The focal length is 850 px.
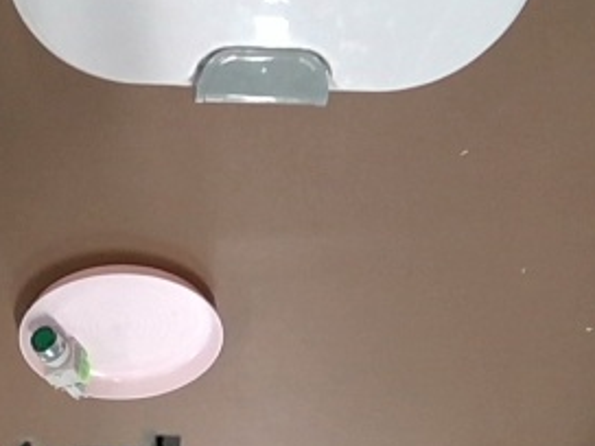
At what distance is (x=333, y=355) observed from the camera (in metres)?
0.835

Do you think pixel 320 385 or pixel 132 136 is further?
pixel 320 385

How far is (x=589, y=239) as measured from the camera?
766mm

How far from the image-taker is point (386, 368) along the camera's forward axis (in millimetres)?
866

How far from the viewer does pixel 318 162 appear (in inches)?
25.80

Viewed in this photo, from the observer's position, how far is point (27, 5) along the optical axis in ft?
1.188

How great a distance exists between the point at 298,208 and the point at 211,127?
112 mm

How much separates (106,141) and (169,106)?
0.055 meters

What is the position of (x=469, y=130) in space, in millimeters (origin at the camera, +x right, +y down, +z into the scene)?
(125, -69, 656)

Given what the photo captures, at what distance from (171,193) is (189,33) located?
11.16 inches

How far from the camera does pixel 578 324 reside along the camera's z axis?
0.856 metres

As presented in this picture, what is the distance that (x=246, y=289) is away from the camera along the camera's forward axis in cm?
74.9

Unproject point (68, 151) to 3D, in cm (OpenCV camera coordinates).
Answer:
(-16.8, -5.2, 60.9)

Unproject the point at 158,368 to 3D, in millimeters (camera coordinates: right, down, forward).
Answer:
(-132, 138, 791)

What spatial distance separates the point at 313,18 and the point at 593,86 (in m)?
0.326

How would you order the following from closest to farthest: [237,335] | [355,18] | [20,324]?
[355,18] < [20,324] < [237,335]

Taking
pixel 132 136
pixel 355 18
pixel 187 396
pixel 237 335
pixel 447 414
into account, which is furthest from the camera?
pixel 447 414

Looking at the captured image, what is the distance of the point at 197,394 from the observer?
85.4cm

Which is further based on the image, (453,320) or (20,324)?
(453,320)

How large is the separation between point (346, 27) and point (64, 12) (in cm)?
12.7

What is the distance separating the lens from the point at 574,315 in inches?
33.19

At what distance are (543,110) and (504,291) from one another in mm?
209

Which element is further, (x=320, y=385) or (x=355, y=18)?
(x=320, y=385)
